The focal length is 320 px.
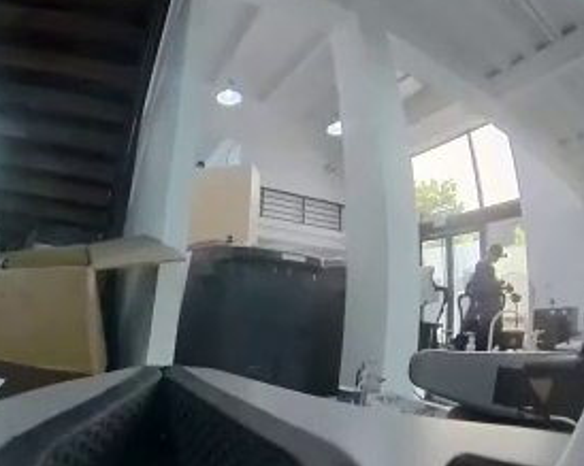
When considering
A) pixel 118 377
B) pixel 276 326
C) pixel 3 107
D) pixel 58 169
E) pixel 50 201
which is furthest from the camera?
pixel 50 201

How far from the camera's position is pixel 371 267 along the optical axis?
4.718ft

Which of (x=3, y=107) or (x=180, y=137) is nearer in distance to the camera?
(x=180, y=137)

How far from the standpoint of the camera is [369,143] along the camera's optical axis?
5.053 feet

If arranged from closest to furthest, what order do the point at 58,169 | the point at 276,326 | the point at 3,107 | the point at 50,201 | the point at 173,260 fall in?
the point at 173,260 → the point at 276,326 → the point at 3,107 → the point at 58,169 → the point at 50,201

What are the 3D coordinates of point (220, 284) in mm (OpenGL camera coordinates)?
(-273, -207, -1266)

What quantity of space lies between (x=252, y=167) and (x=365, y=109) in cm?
127.9

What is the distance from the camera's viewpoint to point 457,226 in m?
6.115

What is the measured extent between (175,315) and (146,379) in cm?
106.3

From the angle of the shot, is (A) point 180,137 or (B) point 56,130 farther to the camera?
(B) point 56,130

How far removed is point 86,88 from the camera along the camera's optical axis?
1.717 metres

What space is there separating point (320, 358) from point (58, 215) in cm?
249.2

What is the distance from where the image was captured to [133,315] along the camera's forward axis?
1.382 m

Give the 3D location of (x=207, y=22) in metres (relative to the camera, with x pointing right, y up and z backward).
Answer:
(-0.344, 1.051, -1.383)

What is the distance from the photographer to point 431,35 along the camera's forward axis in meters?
2.141

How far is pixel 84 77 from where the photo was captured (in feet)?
5.241

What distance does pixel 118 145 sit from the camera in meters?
2.089

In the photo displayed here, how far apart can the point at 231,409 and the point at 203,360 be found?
125.5cm

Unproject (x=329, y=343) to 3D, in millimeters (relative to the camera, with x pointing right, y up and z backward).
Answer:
(187, -506, -1534)

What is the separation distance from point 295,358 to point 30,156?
2357 millimetres

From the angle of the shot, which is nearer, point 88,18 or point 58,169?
point 88,18

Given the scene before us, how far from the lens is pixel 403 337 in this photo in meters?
1.369

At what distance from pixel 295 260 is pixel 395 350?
1.769 ft
